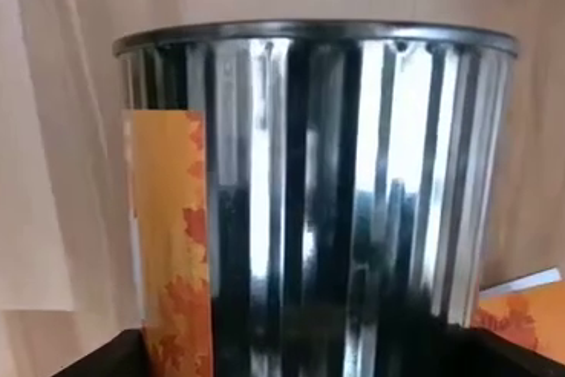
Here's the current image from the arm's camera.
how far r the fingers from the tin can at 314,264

1.6 in from the fingertips.

